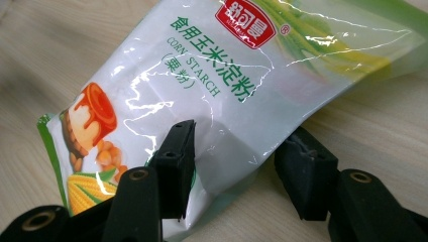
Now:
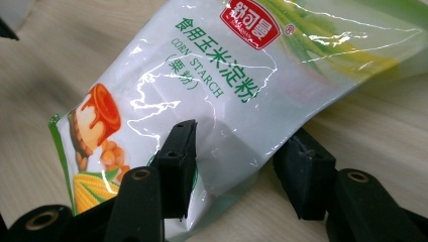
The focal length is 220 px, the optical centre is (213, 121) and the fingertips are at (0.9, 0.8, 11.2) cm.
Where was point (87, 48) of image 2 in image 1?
[65, 50]
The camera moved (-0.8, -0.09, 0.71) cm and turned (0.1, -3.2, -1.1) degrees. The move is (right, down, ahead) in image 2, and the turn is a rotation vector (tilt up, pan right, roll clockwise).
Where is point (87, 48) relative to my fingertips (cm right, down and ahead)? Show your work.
In image 1: (65, 50)
Lens distortion: small
Corrected for the turn = (65, 50) rotated by (-0.1, 3.2, 1.1) degrees = (84, 50)
Shift in x = 84 − 87 = -3 px, too small to triangulate
Estimated depth ≈ 21.9 cm
Right of the camera ≈ -12.7 cm
Down from the camera ≈ -7.3 cm
From the fingertips = (right, down, depth) − fingertips = (-12.7, -7.3, 21.9) − (0.9, 0.8, 11.2) = (-13.6, -8.1, 10.7) cm
Between the fingers? no
